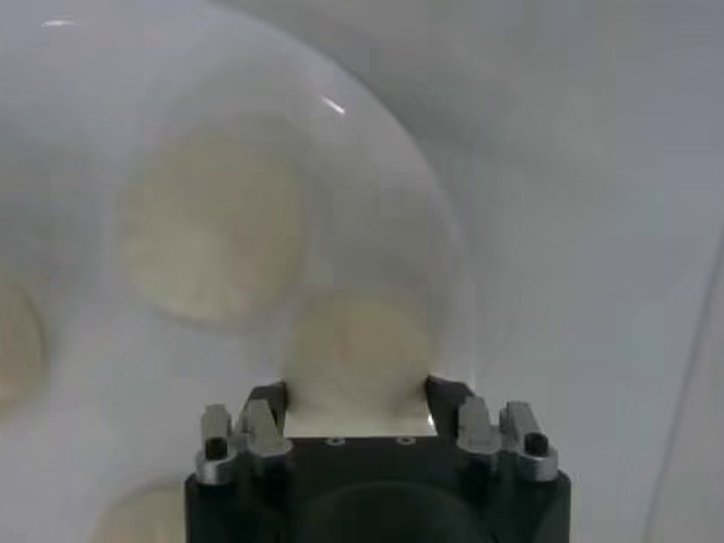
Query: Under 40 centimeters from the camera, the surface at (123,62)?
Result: Yes
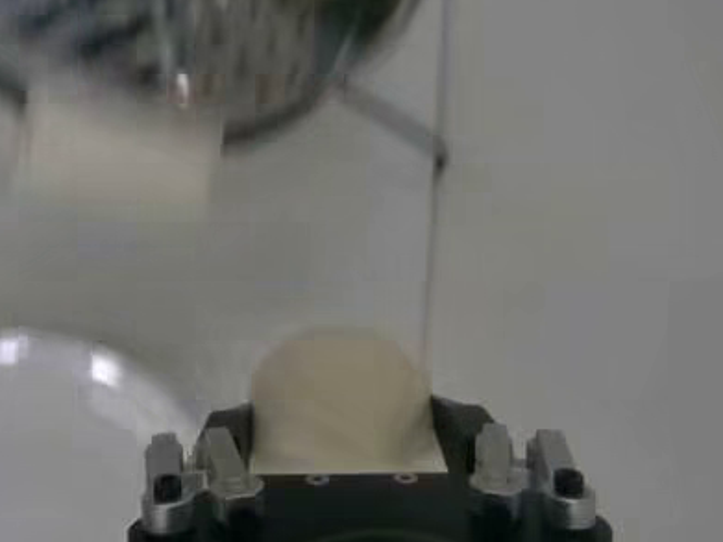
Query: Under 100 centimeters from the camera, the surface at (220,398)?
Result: Yes
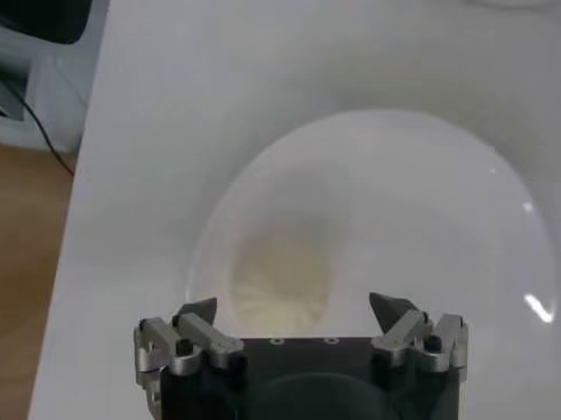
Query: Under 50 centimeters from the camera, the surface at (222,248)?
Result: Yes
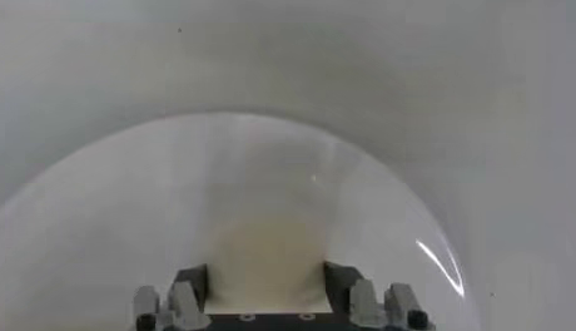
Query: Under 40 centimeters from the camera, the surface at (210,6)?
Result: Yes
